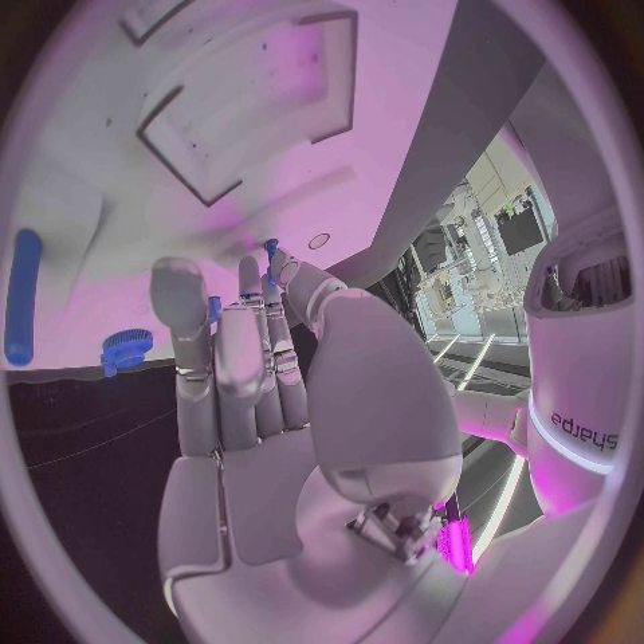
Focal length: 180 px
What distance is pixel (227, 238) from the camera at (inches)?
Roughly 4.2 inches.

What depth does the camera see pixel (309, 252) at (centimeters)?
Looks like 18.0 centimeters.

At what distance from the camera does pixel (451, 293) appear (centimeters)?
Its depth is about 291.7 centimeters.

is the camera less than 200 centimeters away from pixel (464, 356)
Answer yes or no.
no

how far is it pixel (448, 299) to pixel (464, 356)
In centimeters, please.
They're about 128.4 centimeters apart.

